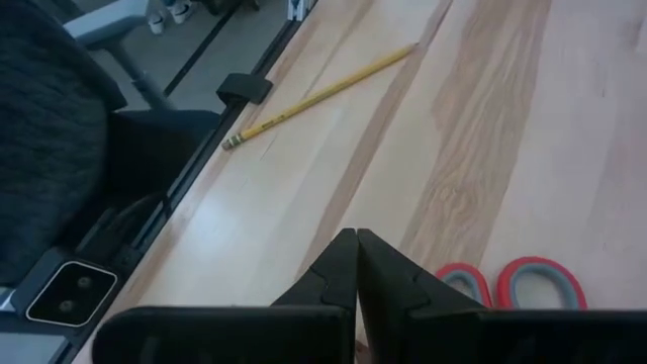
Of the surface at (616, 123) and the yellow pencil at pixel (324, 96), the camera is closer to the surface at (616, 123).
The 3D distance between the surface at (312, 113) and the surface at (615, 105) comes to twenty-one centimetres.
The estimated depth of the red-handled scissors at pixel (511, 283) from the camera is seventeen centimetres.
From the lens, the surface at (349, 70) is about twenty-nine centimetres away.
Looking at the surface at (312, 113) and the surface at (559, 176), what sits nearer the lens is the surface at (559, 176).
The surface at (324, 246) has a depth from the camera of twenty-two centimetres.
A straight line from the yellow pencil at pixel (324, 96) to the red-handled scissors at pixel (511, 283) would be twenty centimetres long.
